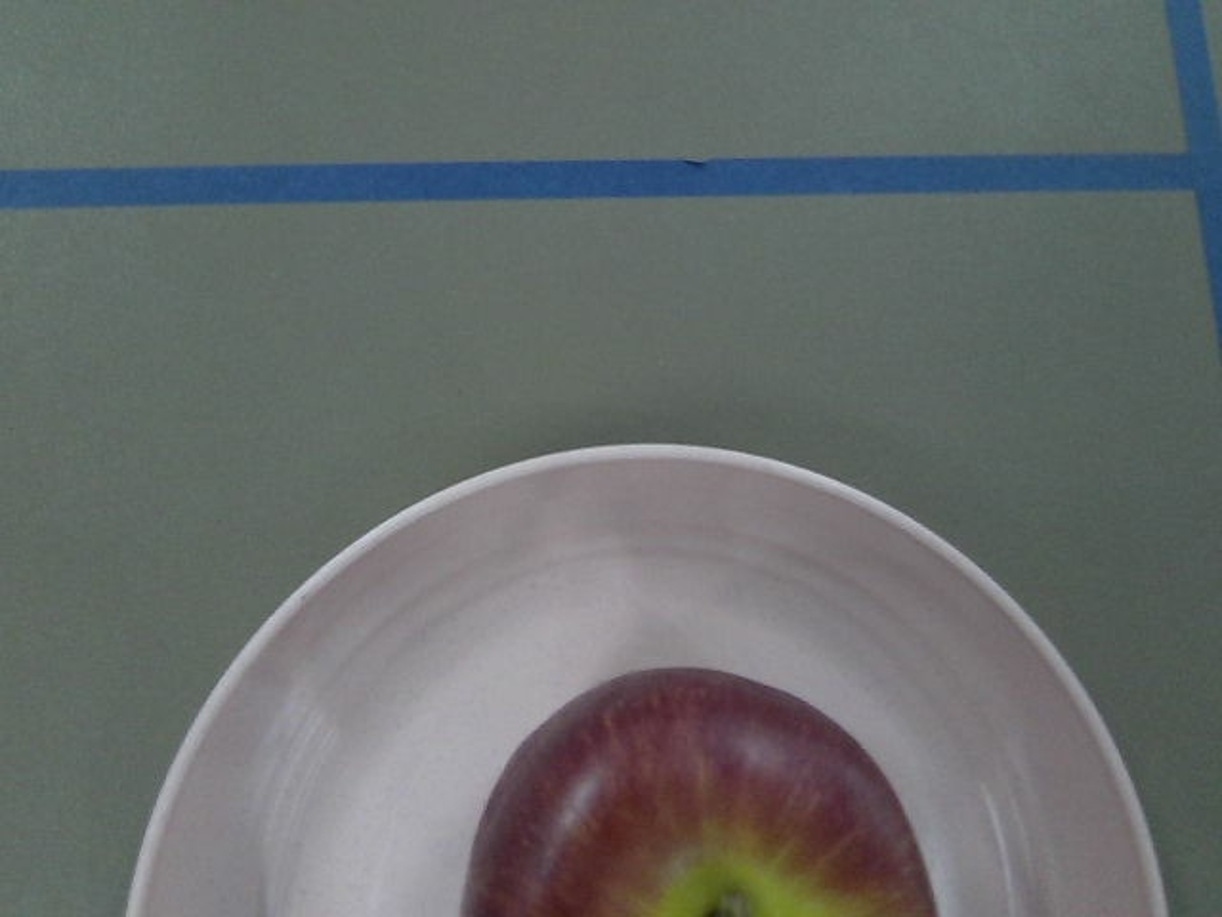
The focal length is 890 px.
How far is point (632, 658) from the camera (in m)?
0.20
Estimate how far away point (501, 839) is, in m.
0.14
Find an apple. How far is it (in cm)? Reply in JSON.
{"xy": [680, 791], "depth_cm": 13.3}
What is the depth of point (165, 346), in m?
0.21
